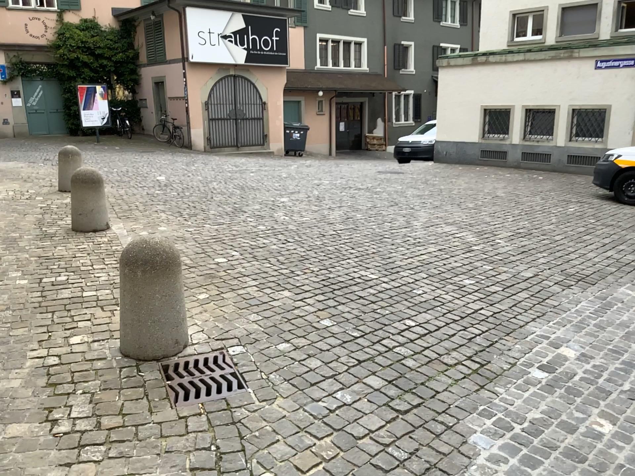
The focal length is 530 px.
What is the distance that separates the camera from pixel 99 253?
4996 millimetres

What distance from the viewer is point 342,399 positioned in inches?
109

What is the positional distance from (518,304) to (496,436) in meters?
2.03

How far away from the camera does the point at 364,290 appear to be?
175 inches

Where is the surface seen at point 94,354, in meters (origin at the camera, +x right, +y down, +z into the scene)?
(-1.28, 0.68, 3.13)

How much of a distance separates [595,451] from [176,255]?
2.35 m

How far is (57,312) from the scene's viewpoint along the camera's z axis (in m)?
3.74

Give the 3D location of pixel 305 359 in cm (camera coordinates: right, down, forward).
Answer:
(-4, 72, 317)

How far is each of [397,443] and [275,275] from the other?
2.41 meters

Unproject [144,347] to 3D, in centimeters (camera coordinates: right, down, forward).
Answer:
(-95, 62, 302)

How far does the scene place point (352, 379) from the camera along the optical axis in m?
2.97

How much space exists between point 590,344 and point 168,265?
2924 millimetres

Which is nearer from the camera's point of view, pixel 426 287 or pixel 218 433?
pixel 218 433

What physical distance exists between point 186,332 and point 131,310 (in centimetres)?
41

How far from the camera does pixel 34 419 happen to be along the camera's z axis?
2.49m

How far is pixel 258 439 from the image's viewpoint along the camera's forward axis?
2.39m

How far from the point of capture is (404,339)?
3539 millimetres

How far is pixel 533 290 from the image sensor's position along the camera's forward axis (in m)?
4.77

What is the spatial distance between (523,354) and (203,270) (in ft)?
8.68
